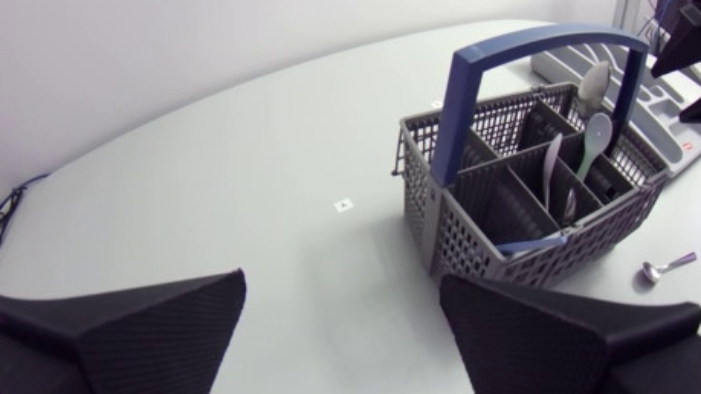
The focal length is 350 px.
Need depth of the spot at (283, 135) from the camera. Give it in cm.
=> Roughly 47.9cm from the viewpoint.
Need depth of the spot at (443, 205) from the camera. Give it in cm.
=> Roughly 22.7cm from the viewpoint.
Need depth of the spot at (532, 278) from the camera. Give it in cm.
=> Roughly 21.8cm from the viewpoint.
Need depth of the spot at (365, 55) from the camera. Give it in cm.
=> Roughly 63.1cm from the viewpoint.
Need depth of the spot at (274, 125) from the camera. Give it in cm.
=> Roughly 49.5cm from the viewpoint.
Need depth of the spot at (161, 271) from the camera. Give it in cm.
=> Roughly 33.7cm from the viewpoint.
